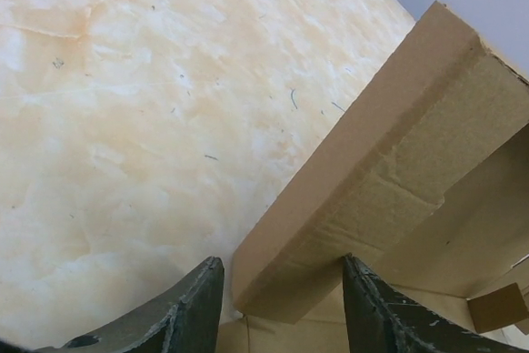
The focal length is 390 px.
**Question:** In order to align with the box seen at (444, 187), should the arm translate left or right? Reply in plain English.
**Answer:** Right, no doubt.

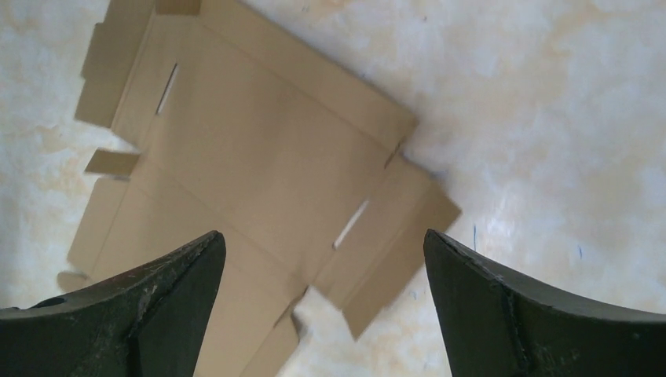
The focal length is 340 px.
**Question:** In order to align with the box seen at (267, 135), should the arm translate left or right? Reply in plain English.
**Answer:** Left, no doubt.

